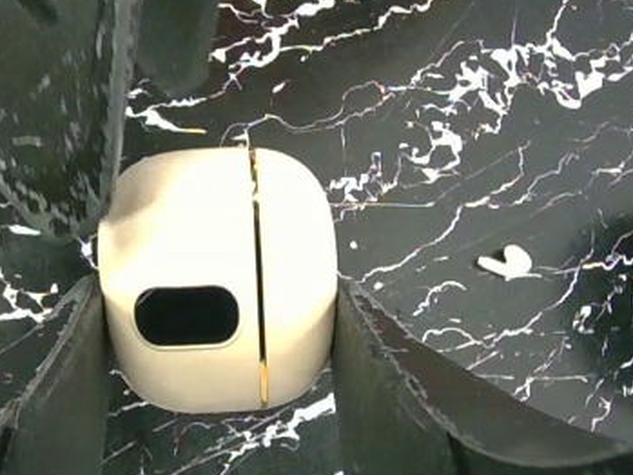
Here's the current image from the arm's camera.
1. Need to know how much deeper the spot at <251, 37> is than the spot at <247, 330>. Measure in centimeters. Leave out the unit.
29.1
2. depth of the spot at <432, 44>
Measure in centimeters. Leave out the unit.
47.5
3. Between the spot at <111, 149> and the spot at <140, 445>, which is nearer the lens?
spot at <111, 149>
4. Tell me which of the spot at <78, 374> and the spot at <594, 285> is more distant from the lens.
spot at <594, 285>
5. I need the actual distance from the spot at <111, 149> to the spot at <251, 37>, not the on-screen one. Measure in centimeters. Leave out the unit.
33.9
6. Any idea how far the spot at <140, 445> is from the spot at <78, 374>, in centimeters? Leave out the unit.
25.4
